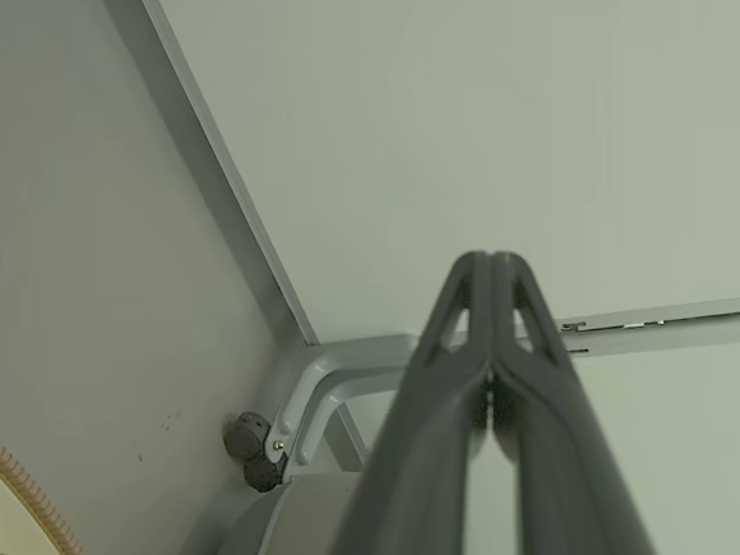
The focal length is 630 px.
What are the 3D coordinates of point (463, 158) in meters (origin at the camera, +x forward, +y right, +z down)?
(0.770, 0.118, -0.149)

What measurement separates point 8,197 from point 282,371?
52.5 cm

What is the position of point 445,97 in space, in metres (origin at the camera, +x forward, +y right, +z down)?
(0.729, 0.090, -0.215)

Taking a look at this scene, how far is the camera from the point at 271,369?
1.033m

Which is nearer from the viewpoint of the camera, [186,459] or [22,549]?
[22,549]

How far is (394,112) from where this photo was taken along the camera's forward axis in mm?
756

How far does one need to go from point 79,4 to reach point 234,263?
1.282ft

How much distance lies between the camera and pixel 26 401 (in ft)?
2.053

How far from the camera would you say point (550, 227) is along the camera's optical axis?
80.1cm

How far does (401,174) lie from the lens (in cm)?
80.3

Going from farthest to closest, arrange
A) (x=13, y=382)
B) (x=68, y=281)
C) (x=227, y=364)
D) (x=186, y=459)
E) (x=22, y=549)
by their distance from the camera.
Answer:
(x=227, y=364) > (x=186, y=459) > (x=68, y=281) > (x=13, y=382) > (x=22, y=549)

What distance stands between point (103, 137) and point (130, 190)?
6.7 centimetres

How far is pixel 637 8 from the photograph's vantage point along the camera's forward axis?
62.0 centimetres

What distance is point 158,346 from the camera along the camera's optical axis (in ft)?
2.625

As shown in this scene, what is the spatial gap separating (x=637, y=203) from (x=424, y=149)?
0.280 m

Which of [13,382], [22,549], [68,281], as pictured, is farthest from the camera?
[68,281]

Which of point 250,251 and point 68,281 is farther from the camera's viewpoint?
point 250,251

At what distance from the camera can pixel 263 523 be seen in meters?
0.835

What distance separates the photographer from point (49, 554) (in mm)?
469

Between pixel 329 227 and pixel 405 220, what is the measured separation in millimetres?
107

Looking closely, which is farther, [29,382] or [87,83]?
[87,83]

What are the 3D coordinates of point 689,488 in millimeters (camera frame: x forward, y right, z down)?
(1039, 555, 370)

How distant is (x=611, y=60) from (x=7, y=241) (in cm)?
63.6
